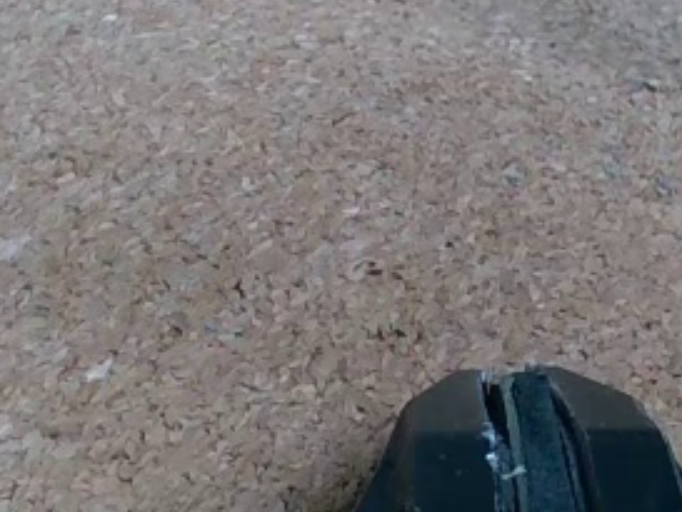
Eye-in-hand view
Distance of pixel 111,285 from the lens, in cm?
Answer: 12.1 cm
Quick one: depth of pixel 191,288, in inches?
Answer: 4.8 in
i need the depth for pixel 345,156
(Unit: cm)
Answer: 13.9 cm
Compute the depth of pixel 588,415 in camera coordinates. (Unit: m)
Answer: 0.080 m
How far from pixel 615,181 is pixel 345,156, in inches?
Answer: 1.5 in
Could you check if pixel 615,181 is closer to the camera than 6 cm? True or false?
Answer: False
